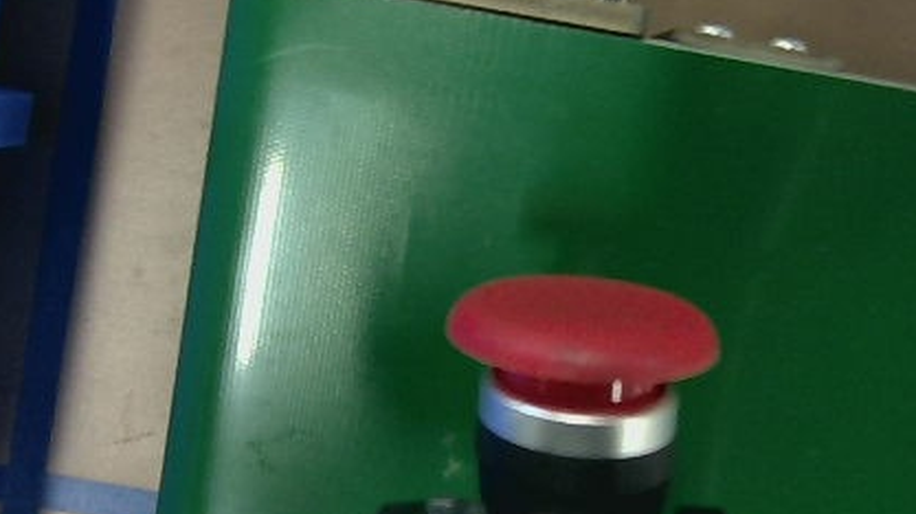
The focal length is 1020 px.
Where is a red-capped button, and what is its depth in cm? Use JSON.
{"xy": [585, 343], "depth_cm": 13.6}
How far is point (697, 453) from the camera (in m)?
0.201
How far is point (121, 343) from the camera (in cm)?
26.7
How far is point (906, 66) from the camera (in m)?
0.262
